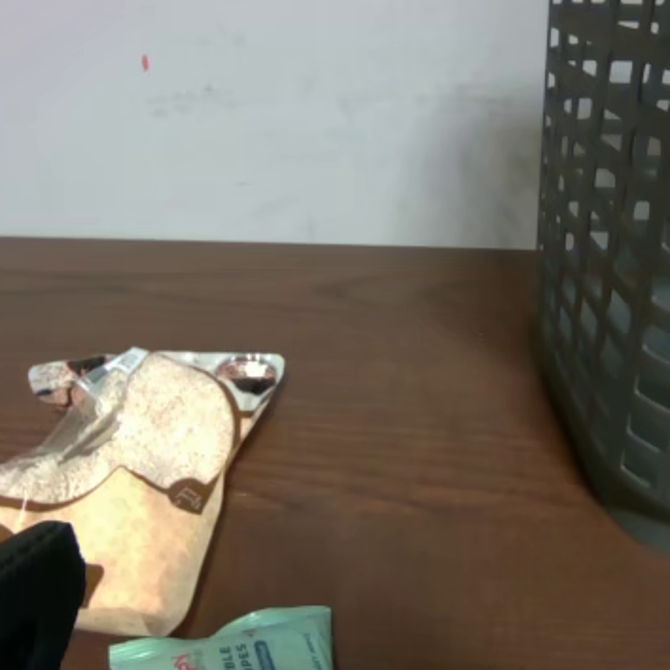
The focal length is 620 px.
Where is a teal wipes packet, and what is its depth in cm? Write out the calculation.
Pixel: (273, 646)
Edges: (118, 643), (330, 643)
Size in the image = 330 - 118 = 212 px
Physical size ≈ 8.1 cm
Depth = focal length * physical size / size in the image = 620 * 8.1 / 212 = 23.7 cm
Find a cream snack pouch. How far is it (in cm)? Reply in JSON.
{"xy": [122, 476], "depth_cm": 31.0}
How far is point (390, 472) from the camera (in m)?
0.350
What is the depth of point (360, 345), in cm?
46.1
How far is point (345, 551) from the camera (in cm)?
30.2
